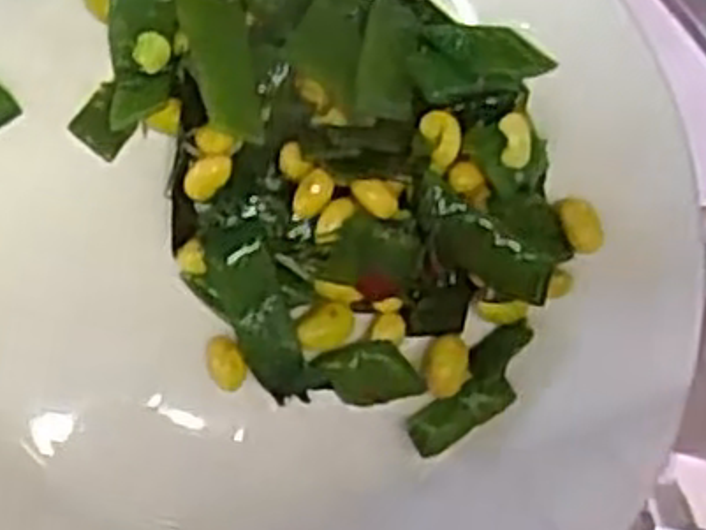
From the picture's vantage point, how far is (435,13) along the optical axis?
33.0 cm

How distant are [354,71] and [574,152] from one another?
7.1 centimetres

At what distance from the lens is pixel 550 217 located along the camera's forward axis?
0.336 meters

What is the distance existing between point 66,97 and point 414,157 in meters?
0.096

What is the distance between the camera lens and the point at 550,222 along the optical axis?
0.335 meters

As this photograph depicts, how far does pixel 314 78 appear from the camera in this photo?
1.020 feet

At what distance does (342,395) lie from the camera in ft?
1.060

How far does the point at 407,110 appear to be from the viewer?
1.045ft

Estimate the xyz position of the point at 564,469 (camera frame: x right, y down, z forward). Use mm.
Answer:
(56, 55, 337)

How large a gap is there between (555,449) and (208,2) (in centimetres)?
15.4

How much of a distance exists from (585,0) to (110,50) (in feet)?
0.438

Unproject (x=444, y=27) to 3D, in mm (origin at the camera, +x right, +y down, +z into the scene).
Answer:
(24, -66, 329)

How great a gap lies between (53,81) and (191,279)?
2.59 inches

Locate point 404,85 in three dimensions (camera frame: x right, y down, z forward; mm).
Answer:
(13, -49, 320)

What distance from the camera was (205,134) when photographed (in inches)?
11.96

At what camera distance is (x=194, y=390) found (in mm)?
323

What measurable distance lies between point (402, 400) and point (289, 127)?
79mm

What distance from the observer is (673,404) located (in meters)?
0.335
